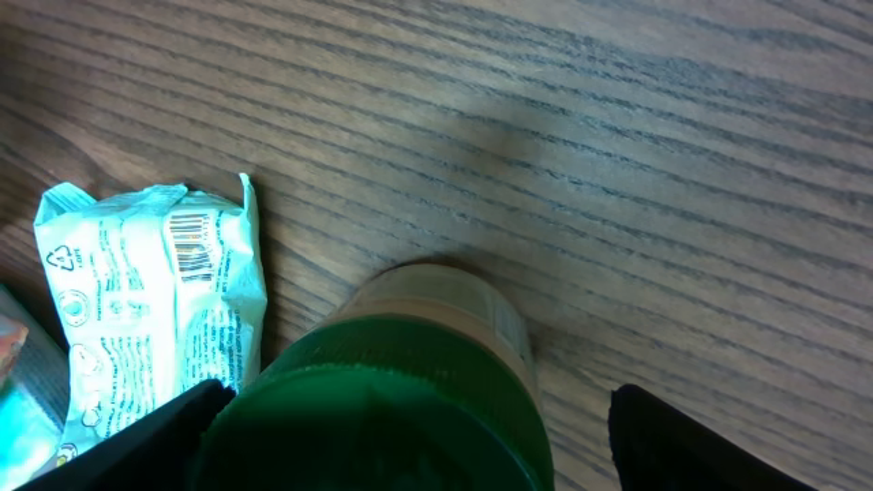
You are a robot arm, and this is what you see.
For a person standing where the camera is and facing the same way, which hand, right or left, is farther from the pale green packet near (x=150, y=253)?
right
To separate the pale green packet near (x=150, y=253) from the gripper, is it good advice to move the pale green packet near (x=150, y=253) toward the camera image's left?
yes
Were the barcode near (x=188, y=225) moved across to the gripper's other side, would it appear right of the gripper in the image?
yes
